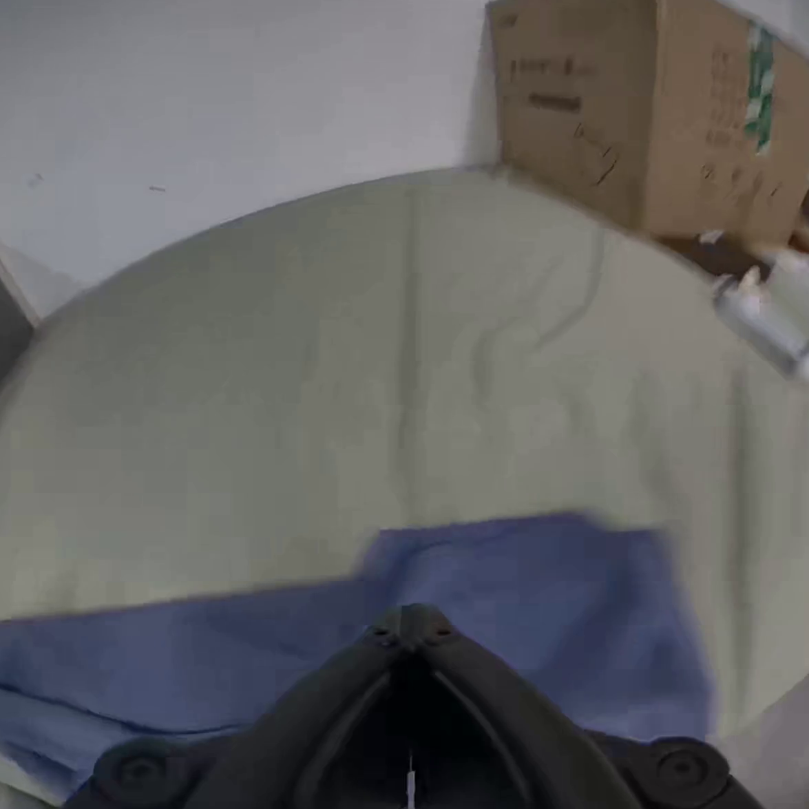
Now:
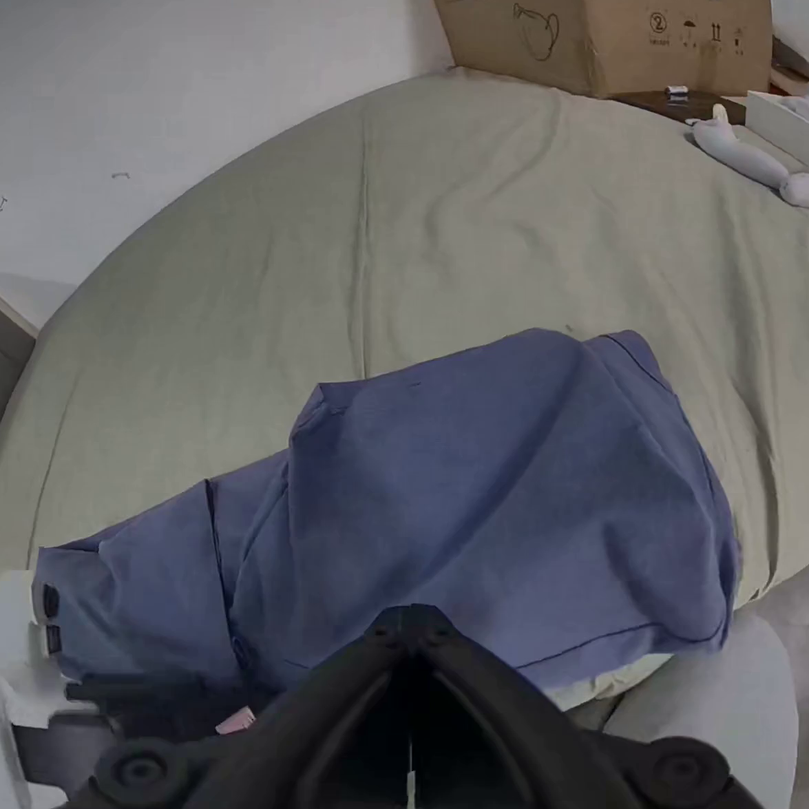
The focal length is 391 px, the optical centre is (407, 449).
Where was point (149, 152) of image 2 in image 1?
[195, 174]
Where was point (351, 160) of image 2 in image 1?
[400, 256]
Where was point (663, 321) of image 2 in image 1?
[673, 511]
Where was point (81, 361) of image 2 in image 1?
[84, 380]
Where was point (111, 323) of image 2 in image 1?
[124, 351]
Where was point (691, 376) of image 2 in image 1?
[688, 566]
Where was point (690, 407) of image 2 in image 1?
[683, 593]
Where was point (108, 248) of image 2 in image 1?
[128, 257]
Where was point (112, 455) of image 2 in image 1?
[115, 510]
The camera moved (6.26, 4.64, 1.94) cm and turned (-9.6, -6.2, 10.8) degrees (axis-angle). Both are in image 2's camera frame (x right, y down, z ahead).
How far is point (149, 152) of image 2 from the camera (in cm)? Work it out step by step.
Same point in image 1: (195, 174)
Lens distortion: too large to triangulate
Depth by eye ≈ 66.1 cm
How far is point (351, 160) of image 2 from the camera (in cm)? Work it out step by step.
Same point in image 1: (400, 256)
Lens distortion: too large to triangulate
Depth by eye ≈ 45.2 cm
